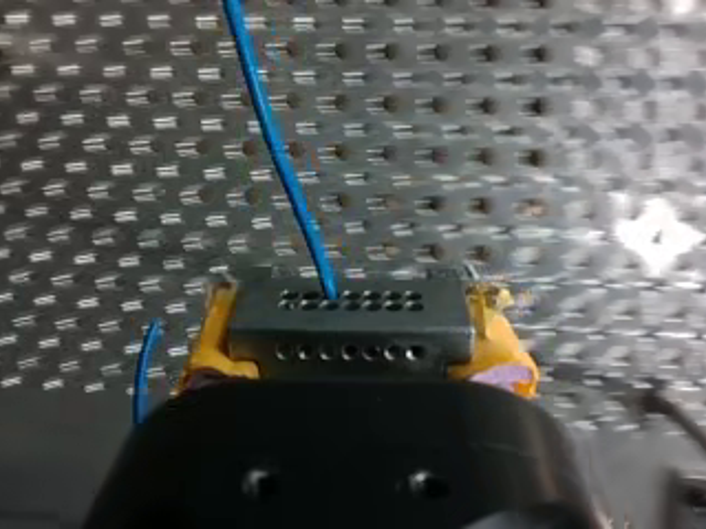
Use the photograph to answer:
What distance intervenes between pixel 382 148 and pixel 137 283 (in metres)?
0.131

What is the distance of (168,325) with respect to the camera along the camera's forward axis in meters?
0.314

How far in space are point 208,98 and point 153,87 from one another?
25mm

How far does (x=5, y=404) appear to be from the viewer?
334 mm

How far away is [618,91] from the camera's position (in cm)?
27.7

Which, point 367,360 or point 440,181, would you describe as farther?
point 440,181

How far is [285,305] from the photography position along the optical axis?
4.86 inches

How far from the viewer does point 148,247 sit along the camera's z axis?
311mm

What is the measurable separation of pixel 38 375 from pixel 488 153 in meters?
0.241

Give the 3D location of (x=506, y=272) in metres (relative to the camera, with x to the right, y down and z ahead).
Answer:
(0.068, 0.003, 0.295)

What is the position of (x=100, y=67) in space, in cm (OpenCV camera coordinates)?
(-11.1, -8.7, 29.7)

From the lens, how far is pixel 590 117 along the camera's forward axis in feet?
0.919

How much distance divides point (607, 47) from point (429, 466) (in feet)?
0.813

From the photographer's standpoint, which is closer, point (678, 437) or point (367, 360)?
point (367, 360)

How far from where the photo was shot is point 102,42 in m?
0.296

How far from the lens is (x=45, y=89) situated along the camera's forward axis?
11.76 inches

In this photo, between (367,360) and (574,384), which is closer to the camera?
(367,360)
